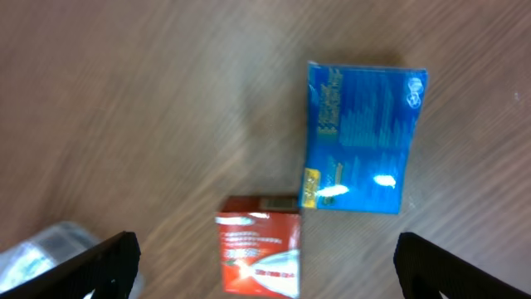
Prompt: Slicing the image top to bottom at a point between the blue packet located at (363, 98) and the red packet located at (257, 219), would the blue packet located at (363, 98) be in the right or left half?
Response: right

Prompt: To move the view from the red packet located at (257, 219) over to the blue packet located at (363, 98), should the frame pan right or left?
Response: right

